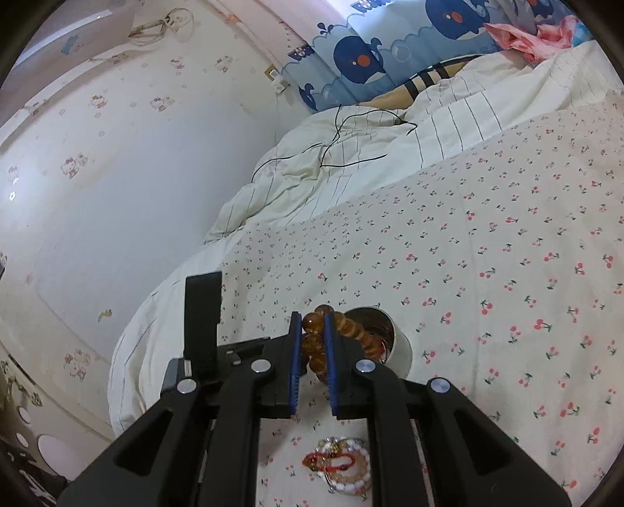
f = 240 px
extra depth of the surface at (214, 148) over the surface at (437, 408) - 889 mm.
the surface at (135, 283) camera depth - 668 mm.
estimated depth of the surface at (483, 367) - 152 mm.
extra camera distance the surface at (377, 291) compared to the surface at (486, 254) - 97 mm.
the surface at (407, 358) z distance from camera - 214 mm.
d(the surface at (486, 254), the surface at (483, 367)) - 134 mm.
